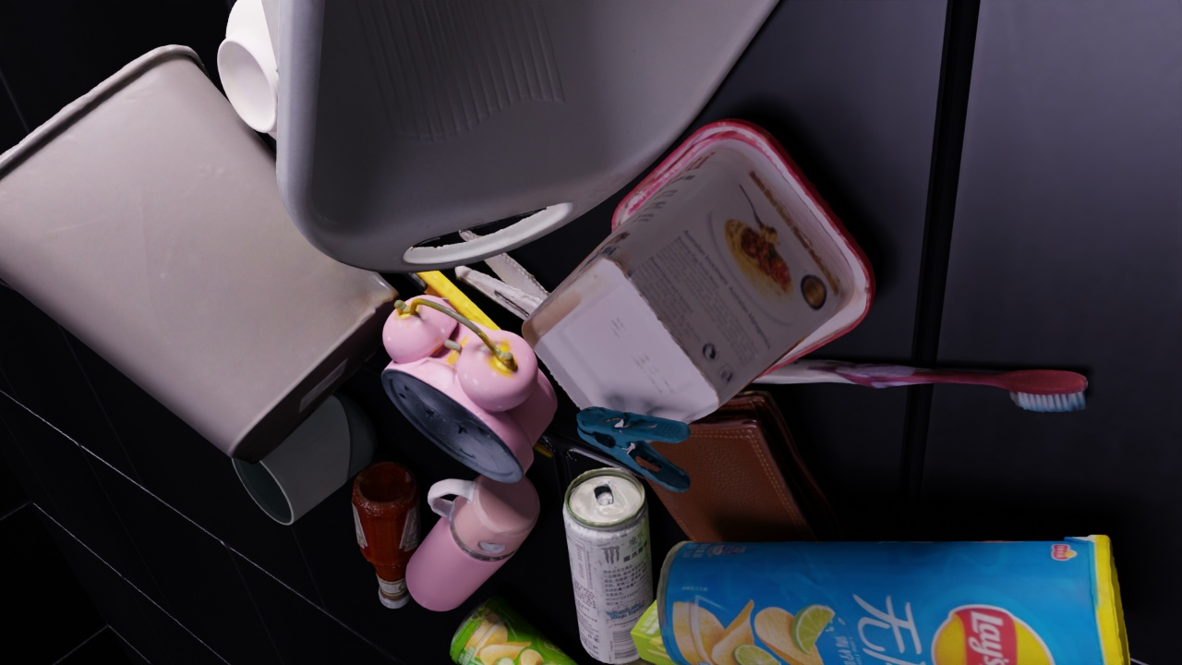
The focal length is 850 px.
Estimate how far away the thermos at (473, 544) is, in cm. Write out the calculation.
Opposite edges: (451, 478), (451, 610)
Real size across the line of sight ≈ 11.0 cm
Apparent size = 610 − 478 = 132 px
Depth = focal length × real size ÷ apparent size = 850 × 11.0 ÷ 132 = 70.8 cm
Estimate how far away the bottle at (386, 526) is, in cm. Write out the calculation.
Opposite edges: (382, 461), (391, 609)
Real size across the line of sight ≈ 14.5 cm
Apparent size = √((391 − 382)² + (609 − 461)²) = 148 px
Depth = focal length × real size ÷ apparent size = 850 × 14.5 ÷ 148 = 83.3 cm
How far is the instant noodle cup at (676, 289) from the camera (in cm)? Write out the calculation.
Opposite edges: (569, 398), (821, 198)
Real size across the line of sight ≈ 14.7 cm
Apparent size = √((821 − 569)² + (398 − 198)²) = 322 px
Depth = focal length × real size ÷ apparent size = 850 × 14.7 ÷ 322 = 38.8 cm
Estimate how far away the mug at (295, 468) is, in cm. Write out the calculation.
Opposite edges: (251, 499), (371, 422)
Real size across the line of sight ≈ 12.9 cm
Apparent size = √((371 − 251)² + (499 − 422)²) = 143 px
Depth = focal length × real size ÷ apparent size = 850 × 12.9 ÷ 143 = 76.7 cm
